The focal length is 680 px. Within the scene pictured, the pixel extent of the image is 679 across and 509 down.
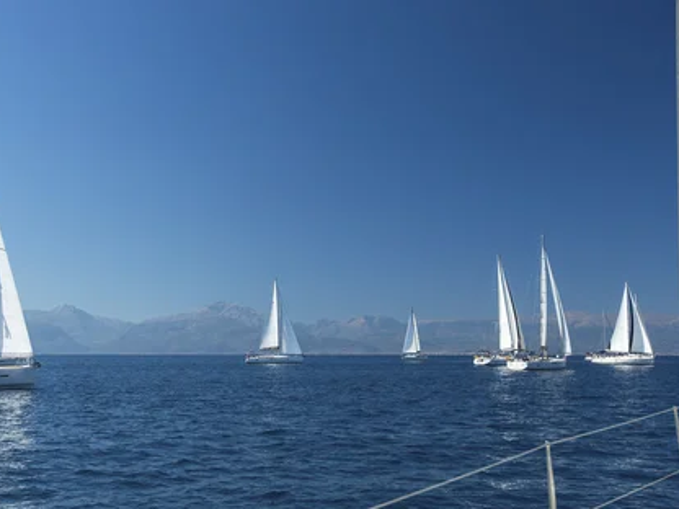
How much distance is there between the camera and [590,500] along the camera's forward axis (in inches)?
737

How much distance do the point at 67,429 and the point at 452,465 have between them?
18.9 metres

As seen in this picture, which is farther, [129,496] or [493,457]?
[493,457]

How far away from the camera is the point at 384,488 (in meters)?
19.5

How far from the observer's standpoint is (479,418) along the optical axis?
38.1 meters

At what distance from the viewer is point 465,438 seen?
99.2 feet

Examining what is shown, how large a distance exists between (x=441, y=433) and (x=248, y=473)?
41.3 feet

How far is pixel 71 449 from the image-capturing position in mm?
26127

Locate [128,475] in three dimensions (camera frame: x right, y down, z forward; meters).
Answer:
(-6.66, 6.98, 21.09)

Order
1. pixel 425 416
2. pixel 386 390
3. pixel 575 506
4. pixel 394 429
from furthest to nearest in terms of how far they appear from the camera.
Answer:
pixel 386 390 → pixel 425 416 → pixel 394 429 → pixel 575 506

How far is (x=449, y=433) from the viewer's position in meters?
31.7

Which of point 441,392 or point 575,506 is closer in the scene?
point 575,506

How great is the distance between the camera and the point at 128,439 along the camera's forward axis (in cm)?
2897

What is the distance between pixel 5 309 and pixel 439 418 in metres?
36.0

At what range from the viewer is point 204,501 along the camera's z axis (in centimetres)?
1787

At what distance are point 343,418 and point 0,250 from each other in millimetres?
33889

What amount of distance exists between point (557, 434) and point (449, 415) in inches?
340

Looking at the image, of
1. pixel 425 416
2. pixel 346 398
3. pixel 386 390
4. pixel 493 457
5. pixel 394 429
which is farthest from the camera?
pixel 386 390

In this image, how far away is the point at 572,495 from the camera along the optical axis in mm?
19334

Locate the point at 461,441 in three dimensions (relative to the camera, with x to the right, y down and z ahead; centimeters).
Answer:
(505, 783, 2917)

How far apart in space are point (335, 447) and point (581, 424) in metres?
16.1

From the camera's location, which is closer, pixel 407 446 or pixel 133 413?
pixel 407 446

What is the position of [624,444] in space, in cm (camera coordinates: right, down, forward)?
(1139, 765, 2857)
